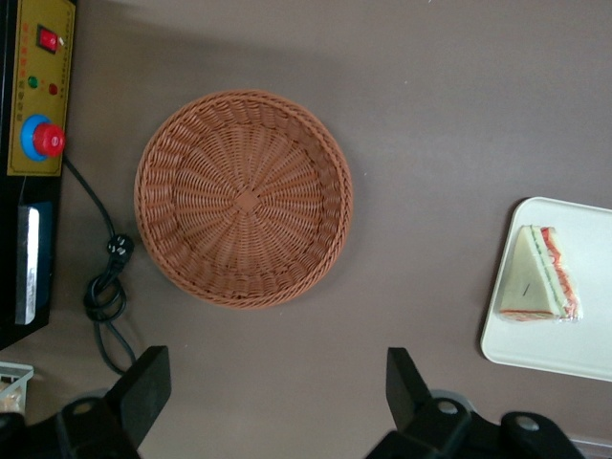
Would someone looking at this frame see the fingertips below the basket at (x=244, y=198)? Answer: Yes.
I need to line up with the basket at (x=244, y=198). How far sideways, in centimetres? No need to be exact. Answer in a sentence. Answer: The lateral move that lines the hand up with the basket at (x=244, y=198) is 8 cm left.
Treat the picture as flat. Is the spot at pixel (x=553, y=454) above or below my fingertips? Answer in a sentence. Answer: In the picture, the spot at pixel (x=553, y=454) is below the fingertips.
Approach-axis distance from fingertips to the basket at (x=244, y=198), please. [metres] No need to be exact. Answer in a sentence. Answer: The forward distance from the fingertips along the gripper's pointing direction to the basket at (x=244, y=198) is 0.39 m.
